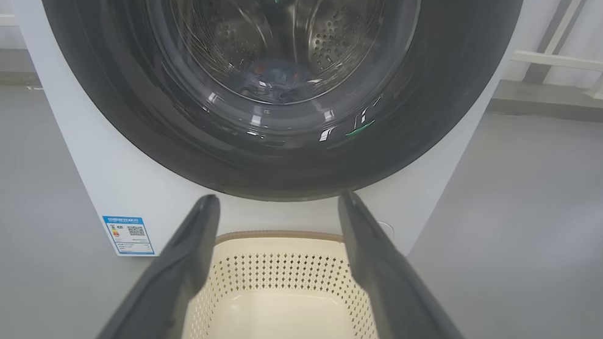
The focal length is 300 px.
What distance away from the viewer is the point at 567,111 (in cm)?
126.3

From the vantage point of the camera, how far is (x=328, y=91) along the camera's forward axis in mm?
380

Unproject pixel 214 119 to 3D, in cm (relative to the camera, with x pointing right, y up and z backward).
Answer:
(-10.8, 6.2, -36.3)

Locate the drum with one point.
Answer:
[324, 39]

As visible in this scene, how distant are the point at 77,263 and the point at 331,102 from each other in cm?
55.2

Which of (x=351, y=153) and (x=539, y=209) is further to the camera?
(x=539, y=209)

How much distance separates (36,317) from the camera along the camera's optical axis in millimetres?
458

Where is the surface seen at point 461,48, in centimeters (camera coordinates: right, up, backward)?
(16.6, 12.5, -30.2)

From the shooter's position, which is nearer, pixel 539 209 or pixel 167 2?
pixel 167 2

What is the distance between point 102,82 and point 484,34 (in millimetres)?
401

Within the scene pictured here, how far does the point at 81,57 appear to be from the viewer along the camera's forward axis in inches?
10.80

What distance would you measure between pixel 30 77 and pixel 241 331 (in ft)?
3.436

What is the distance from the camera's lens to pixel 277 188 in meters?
0.400

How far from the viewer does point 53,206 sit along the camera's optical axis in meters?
0.621

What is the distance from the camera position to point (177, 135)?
1.144 feet

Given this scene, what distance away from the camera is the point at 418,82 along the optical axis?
0.332m

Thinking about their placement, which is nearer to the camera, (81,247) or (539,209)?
(81,247)

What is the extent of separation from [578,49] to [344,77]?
1.511 metres
